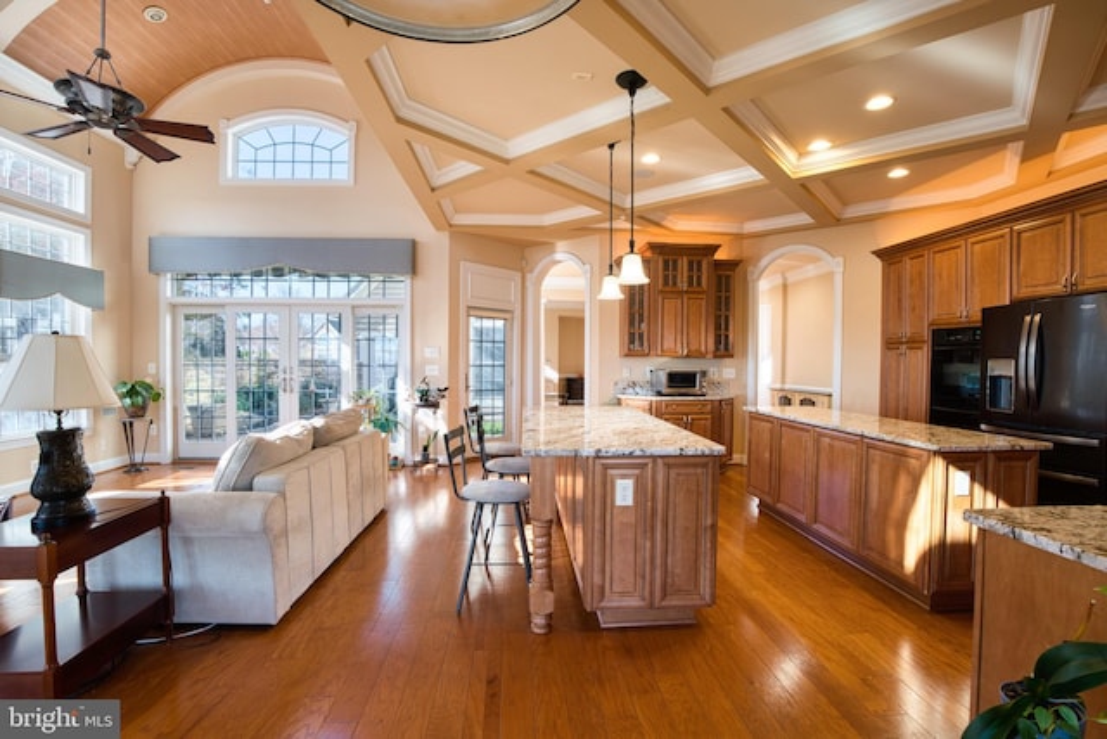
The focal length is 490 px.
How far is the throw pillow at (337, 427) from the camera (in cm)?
343.7
